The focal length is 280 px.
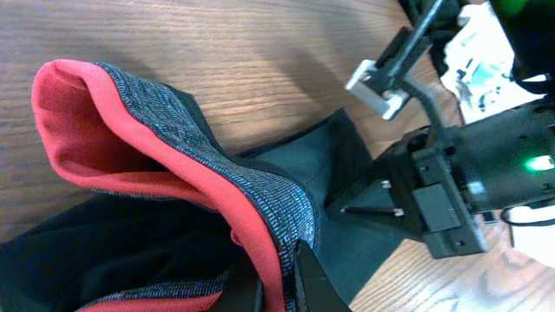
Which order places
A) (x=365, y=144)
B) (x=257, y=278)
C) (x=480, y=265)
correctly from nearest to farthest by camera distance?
1. (x=257, y=278)
2. (x=365, y=144)
3. (x=480, y=265)

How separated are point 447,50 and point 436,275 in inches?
12.47

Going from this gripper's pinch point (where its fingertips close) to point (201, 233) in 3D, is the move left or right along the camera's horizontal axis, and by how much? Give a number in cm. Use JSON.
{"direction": "left", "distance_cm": 5.3}

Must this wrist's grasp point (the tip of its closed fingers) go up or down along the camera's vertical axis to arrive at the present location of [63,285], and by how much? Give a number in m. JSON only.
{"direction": "down", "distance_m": 0.039}

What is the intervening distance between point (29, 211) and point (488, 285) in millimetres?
470

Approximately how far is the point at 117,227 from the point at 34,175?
59mm

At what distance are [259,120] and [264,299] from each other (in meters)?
0.200

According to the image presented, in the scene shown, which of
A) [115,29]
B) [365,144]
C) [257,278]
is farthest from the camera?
[365,144]

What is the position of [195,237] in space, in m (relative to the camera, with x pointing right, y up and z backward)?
(-0.058, -0.055, -0.193)

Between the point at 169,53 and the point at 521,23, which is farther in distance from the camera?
the point at 169,53

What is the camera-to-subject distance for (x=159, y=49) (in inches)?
9.24

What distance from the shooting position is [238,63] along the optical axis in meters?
0.269

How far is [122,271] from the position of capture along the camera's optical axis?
0.169 meters

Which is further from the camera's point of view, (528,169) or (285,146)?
(285,146)

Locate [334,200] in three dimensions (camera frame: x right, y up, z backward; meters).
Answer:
(0.046, -0.037, -0.238)

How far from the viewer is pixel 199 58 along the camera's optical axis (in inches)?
9.85

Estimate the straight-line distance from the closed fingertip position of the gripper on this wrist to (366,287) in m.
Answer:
0.207

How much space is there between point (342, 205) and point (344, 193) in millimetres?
11

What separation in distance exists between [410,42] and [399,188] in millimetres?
92

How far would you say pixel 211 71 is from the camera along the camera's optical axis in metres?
0.252

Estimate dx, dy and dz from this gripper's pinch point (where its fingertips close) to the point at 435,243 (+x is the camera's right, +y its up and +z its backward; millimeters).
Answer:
(92, -17, -67)

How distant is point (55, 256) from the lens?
0.158 m

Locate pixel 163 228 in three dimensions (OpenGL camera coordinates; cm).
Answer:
(-7.8, -4.8, -18.8)

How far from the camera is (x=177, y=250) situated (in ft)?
0.607

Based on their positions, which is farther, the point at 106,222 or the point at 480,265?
the point at 480,265

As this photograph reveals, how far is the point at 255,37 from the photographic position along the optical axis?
0.288 meters

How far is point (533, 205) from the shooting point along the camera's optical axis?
164mm
